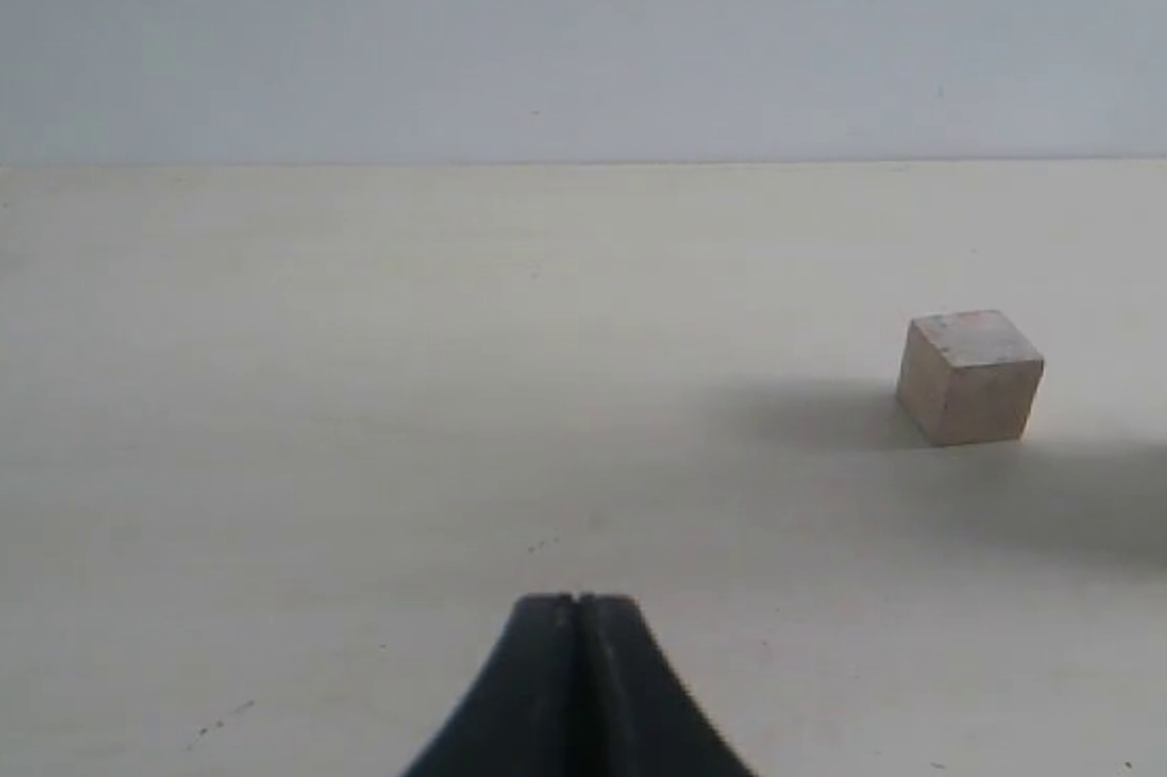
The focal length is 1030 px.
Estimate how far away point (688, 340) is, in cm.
49.7
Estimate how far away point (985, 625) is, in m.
0.351
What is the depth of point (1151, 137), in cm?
66.2
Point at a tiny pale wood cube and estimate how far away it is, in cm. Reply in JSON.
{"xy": [971, 375], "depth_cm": 40.9}
